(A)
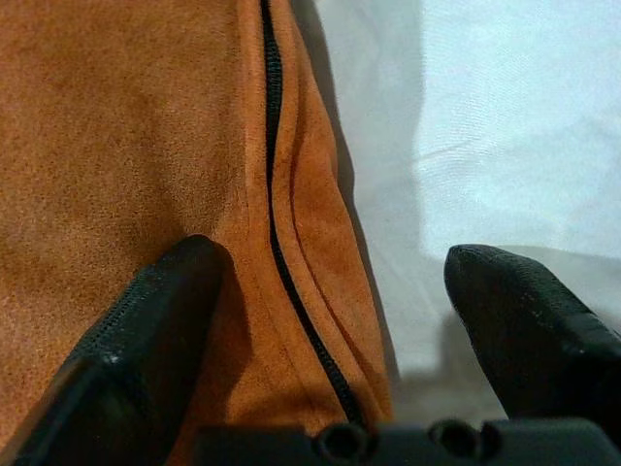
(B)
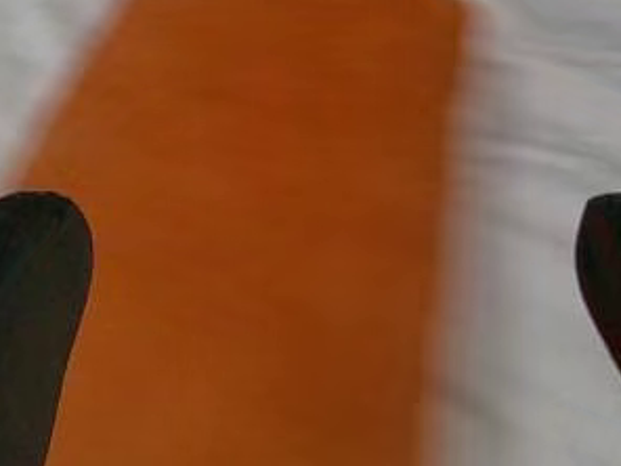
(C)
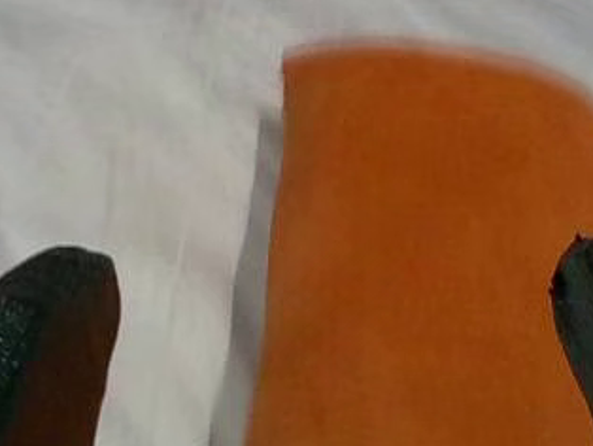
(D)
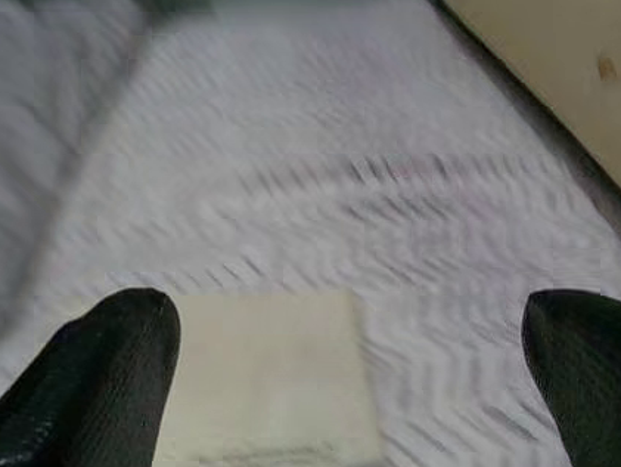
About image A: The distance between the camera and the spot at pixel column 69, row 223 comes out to 8.6 cm.
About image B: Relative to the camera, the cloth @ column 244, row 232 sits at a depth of 31.3 cm.
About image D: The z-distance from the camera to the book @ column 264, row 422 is 34.7 cm.
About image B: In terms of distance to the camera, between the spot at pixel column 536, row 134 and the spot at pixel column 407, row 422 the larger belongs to the spot at pixel column 536, row 134.
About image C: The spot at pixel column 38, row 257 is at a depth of 9.2 cm.
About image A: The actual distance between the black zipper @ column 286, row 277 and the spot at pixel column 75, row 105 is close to 6.4 cm.
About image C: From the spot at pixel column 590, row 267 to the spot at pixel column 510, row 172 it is 29.5 cm.
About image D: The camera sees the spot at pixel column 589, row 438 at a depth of 8.0 cm.
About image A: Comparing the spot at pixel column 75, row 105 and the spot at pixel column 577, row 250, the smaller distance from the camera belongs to the spot at pixel column 75, row 105.
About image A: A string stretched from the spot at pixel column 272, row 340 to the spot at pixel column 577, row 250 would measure 9.2 cm.
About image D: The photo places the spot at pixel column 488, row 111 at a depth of 64.0 cm.
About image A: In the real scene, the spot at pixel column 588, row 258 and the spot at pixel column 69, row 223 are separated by 13.7 cm, point to point.
